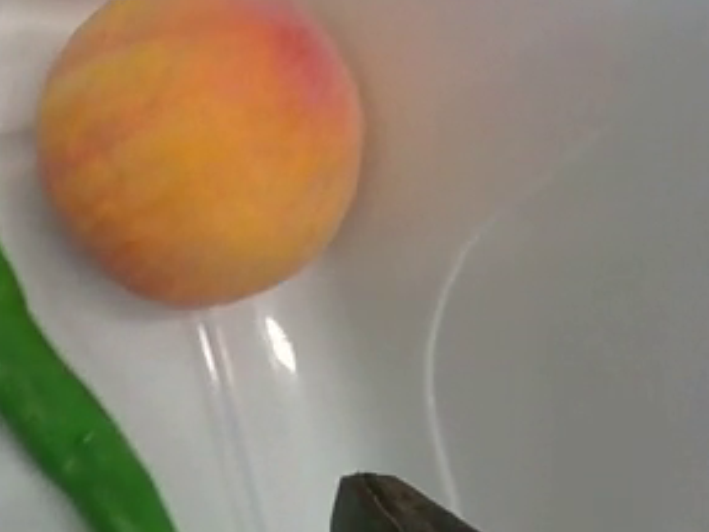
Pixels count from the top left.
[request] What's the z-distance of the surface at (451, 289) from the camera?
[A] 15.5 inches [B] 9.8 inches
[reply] [B] 9.8 inches
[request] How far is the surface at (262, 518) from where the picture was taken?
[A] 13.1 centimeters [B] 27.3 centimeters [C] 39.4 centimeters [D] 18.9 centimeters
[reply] [B] 27.3 centimeters
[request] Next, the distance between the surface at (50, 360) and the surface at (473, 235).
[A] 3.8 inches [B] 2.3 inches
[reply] [A] 3.8 inches
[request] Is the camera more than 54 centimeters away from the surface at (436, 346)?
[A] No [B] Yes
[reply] [A] No
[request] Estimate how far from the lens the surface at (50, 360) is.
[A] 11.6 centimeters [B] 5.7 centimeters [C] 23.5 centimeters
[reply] [C] 23.5 centimeters
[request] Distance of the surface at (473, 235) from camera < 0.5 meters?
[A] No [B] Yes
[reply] [B] Yes
